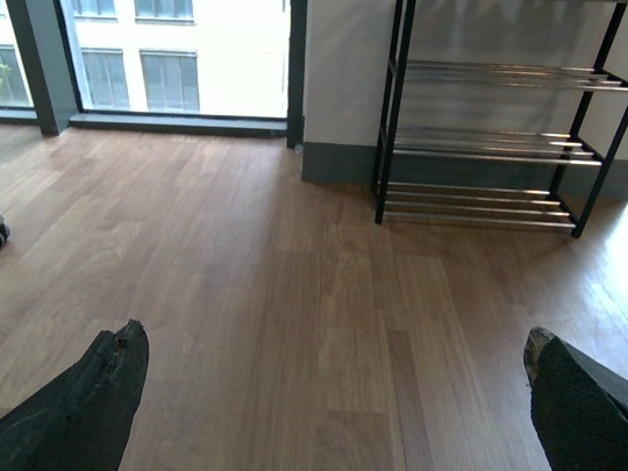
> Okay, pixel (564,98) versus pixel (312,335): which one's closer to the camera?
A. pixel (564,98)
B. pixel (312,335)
B
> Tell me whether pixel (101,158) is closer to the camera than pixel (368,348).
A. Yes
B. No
B
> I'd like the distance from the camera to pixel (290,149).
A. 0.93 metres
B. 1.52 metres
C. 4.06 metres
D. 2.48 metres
B
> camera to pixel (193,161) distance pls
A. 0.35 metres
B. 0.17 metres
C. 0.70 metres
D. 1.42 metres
D
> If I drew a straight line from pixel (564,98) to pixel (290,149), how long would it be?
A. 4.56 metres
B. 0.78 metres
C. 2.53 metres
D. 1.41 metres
B
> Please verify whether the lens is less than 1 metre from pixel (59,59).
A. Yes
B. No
B
